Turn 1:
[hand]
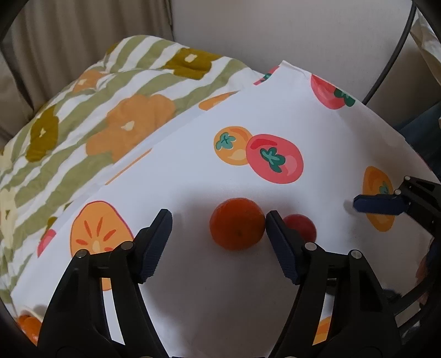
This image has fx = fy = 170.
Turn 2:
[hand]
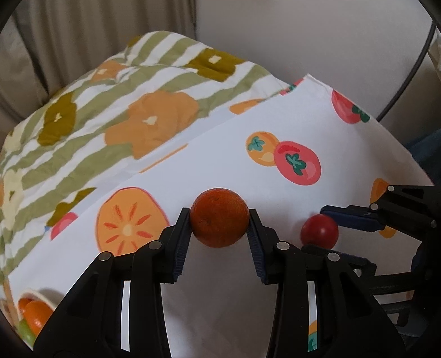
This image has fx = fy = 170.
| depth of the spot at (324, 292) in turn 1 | 4.2 cm. |
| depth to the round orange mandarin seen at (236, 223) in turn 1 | 10.4 cm. |
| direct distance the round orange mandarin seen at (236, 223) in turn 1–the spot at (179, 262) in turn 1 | 5.9 cm. |
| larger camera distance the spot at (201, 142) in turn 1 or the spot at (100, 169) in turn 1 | The spot at (100, 169) in turn 1. |
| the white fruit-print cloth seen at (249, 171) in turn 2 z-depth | 18.0 cm. |
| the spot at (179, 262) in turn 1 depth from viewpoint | 11.7 cm. |
